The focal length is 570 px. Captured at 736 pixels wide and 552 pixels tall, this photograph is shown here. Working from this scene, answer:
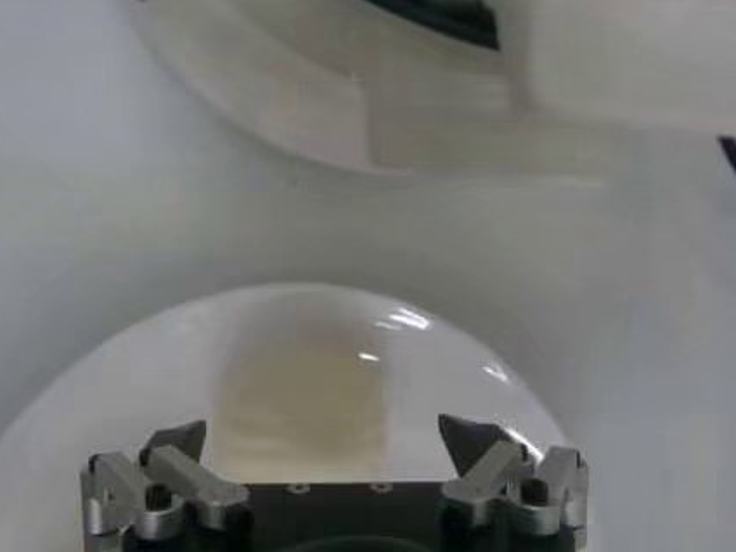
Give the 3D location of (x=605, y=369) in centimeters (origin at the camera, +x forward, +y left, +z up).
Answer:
(33.7, -13.2, -5.3)

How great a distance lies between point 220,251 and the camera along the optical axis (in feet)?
0.895

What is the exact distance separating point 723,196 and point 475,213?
0.550 feet

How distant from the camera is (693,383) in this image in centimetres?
35.5

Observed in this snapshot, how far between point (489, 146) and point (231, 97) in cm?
14.2

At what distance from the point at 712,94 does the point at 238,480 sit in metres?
0.226

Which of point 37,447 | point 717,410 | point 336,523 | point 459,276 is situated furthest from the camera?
point 717,410

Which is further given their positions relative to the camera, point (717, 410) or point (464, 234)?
point (717, 410)

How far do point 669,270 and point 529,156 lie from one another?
11.0 cm

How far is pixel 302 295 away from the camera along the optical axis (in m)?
0.259

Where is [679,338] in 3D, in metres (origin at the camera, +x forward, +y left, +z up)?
(0.355, -0.181, -0.037)

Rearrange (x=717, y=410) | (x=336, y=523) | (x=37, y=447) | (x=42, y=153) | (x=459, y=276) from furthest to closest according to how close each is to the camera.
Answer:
(x=717, y=410) > (x=459, y=276) > (x=42, y=153) > (x=37, y=447) > (x=336, y=523)

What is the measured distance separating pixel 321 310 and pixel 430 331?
5.5 cm

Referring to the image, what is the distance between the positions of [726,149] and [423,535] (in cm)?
28.1

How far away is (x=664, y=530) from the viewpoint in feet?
1.108

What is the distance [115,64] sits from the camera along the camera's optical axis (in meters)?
0.266

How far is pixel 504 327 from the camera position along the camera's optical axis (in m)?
0.319

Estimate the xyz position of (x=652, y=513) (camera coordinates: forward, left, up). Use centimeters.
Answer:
(33.6, -15.9, -13.5)

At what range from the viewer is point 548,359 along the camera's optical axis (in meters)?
0.325

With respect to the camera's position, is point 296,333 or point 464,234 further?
point 464,234

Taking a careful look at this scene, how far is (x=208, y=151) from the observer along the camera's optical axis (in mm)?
276

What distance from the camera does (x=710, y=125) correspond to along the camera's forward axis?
0.122 m

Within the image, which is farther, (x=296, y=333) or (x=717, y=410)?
(x=717, y=410)
